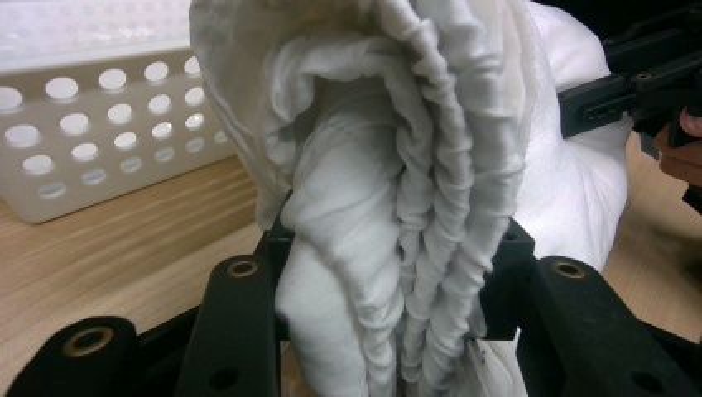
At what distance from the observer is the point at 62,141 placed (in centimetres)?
13.0

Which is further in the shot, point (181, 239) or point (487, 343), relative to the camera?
point (181, 239)

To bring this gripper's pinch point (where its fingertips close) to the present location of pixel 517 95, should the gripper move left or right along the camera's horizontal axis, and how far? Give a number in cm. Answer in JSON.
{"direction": "right", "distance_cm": 1.9}

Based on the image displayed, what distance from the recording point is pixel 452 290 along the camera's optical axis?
2.86 inches

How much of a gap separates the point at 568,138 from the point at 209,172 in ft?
0.643

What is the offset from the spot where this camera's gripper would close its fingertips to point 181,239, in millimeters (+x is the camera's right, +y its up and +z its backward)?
(-91, -12, -58)

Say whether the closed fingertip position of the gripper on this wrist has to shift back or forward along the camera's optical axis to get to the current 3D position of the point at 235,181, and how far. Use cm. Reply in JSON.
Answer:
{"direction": "forward", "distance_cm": 8.9}

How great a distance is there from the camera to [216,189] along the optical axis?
0.638 feet

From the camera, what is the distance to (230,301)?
6.2cm

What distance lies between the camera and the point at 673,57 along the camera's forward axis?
0.201 m

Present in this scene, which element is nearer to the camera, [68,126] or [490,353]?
[490,353]

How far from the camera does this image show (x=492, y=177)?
0.062 m

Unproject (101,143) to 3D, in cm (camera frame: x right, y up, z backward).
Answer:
(-9.9, 2.2, -14.2)

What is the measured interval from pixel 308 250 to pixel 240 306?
0.017 m

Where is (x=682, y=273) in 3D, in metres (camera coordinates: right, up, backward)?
(0.246, -0.056, -0.265)

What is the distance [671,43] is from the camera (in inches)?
7.78

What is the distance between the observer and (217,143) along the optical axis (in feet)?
0.624

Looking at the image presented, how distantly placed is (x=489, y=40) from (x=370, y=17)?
21 mm

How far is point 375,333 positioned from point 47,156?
136 mm

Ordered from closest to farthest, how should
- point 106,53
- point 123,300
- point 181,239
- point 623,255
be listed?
1. point 106,53
2. point 123,300
3. point 181,239
4. point 623,255

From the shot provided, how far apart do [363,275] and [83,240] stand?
14.9cm

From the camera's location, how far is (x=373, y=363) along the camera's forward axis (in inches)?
3.00

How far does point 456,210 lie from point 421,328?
3.0 centimetres

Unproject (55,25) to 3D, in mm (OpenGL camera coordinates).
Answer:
(-192, 112, -231)

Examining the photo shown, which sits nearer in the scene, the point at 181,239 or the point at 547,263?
the point at 547,263

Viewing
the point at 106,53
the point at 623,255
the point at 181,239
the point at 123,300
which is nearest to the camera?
the point at 106,53

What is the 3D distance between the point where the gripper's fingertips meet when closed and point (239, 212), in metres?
0.104
